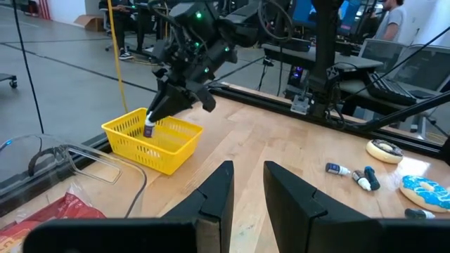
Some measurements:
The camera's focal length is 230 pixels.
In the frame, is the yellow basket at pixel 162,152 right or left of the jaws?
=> Left.
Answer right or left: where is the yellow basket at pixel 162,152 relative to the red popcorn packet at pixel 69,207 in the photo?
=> Right.
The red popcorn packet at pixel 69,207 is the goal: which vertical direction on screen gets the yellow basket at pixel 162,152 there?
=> Down.
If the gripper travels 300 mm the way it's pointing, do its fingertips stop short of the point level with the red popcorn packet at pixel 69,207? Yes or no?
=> No.
